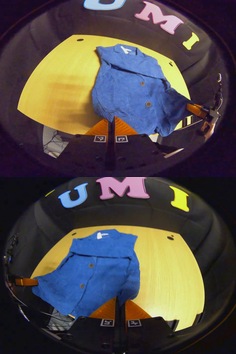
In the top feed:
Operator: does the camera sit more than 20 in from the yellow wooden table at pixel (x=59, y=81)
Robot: no
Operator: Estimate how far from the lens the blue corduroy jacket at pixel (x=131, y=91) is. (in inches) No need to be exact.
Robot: The depth is 12 in.
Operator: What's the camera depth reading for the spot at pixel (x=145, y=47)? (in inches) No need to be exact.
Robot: Around 23 in.
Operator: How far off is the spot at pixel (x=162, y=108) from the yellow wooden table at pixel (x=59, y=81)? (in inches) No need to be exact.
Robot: It comes to 18 in.
